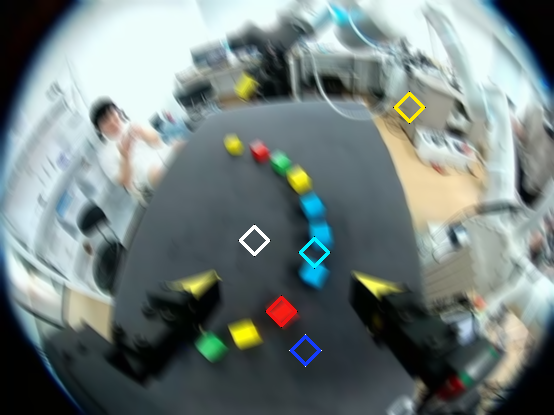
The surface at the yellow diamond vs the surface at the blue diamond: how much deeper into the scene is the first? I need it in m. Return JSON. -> {"estimate_m": 1.18}
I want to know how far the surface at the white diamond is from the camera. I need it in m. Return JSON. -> {"estimate_m": 0.33}
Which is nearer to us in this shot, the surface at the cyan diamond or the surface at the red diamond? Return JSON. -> {"estimate": "surface at the red diamond"}
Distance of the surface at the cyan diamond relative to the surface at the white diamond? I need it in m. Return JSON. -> {"estimate_m": 0.11}
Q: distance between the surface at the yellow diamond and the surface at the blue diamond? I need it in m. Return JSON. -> {"estimate_m": 2.22}
